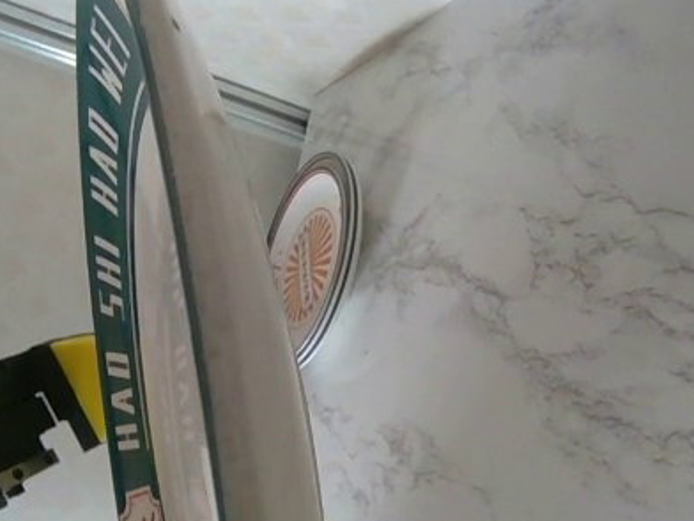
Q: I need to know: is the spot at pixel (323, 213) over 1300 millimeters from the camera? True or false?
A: false
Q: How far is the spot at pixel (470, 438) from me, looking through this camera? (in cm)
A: 39.8 centimeters
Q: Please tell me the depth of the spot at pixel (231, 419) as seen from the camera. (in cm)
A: 6.0 centimeters
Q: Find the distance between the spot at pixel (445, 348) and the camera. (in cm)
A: 44.5 centimeters
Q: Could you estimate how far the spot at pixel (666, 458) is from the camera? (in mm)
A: 286 millimeters
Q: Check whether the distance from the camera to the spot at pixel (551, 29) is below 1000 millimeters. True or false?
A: true
